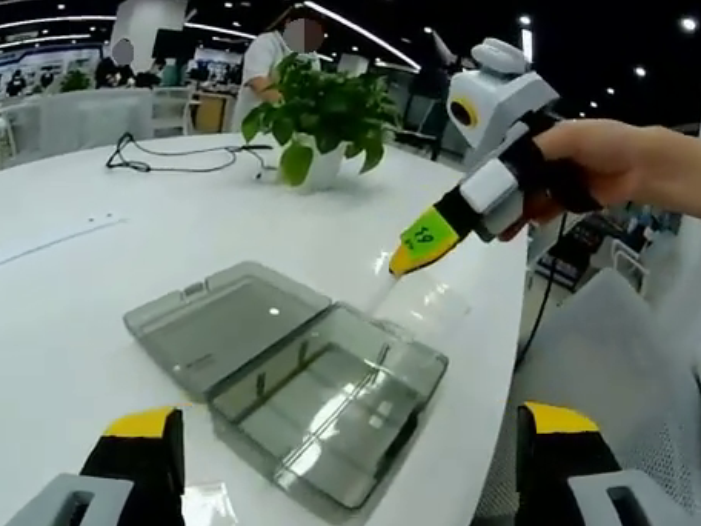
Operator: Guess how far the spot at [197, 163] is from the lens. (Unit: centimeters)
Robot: Looks like 74 centimeters.
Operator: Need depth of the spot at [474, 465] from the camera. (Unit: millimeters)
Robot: Close to 212 millimeters.
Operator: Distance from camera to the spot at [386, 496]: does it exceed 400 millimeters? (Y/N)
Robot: N.
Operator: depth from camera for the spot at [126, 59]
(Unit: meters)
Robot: Around 2.52 meters.
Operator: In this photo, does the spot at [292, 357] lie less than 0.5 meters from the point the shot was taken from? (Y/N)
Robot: Y.
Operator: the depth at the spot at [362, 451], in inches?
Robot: 8 inches, roughly.
